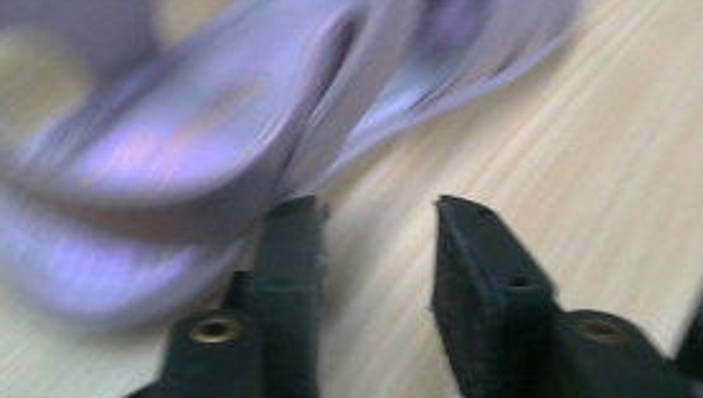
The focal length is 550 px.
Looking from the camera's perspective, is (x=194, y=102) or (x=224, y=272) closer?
(x=224, y=272)

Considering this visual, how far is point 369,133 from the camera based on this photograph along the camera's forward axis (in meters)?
0.15

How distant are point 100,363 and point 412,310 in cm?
7.1

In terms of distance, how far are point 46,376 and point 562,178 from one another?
13.7 centimetres

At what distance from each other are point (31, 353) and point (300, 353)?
7.6 centimetres

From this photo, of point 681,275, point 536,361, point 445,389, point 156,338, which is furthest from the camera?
point 681,275

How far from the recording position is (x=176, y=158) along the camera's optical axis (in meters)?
0.12

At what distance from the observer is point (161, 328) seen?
103 millimetres

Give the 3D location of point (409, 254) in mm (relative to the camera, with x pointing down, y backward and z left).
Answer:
(14, -138, -14)

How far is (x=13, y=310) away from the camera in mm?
116

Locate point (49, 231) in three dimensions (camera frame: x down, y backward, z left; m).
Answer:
(0.007, -0.120, 0.068)

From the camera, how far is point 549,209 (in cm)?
15.0

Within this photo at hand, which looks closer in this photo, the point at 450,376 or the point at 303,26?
the point at 450,376

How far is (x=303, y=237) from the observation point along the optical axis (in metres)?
0.09

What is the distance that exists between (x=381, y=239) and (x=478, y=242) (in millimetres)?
53

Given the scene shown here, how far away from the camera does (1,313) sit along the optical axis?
11.6 centimetres

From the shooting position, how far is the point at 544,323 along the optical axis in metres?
0.07

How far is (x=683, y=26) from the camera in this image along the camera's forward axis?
0.19 meters

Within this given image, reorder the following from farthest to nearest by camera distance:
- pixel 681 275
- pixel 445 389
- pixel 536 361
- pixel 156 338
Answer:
pixel 681 275 > pixel 445 389 > pixel 156 338 > pixel 536 361

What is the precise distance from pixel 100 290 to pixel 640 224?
5.40 inches

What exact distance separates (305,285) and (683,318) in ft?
0.38

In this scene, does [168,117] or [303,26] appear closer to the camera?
[168,117]

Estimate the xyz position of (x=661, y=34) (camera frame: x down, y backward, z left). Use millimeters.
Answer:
(-54, -187, -102)
